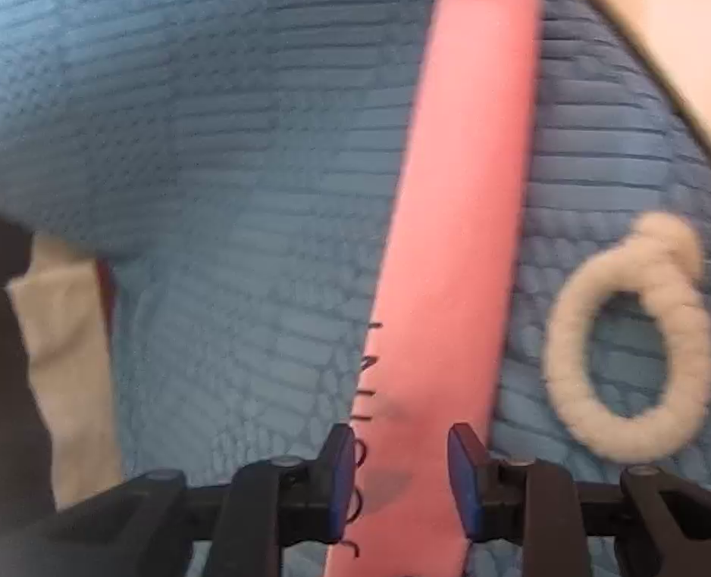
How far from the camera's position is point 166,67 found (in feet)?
1.038

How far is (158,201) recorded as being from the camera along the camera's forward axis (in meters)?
0.381

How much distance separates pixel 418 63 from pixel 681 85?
13.2cm

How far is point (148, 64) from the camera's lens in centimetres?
31.3

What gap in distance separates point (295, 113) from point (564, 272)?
197mm

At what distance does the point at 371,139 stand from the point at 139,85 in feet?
0.542

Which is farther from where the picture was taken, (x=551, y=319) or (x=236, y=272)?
(x=236, y=272)

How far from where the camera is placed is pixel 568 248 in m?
0.185

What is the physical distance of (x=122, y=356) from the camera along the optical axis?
36.7 cm

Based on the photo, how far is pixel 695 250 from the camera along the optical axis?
15.1 cm

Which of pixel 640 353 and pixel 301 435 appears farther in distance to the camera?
pixel 301 435

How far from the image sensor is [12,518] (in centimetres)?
28.1

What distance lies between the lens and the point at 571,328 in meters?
0.168

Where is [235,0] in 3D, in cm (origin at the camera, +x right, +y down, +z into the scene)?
(-7.0, -16.4, 28.5)

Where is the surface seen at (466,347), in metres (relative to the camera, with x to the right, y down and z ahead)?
(0.036, 0.019, 0.181)

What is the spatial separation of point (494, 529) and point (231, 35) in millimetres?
304

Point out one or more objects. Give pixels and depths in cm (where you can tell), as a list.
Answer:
- book (457, 260): 18.7 cm
- whole cream fuzzy hair tie (631, 336)

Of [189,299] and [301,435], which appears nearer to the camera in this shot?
[301,435]
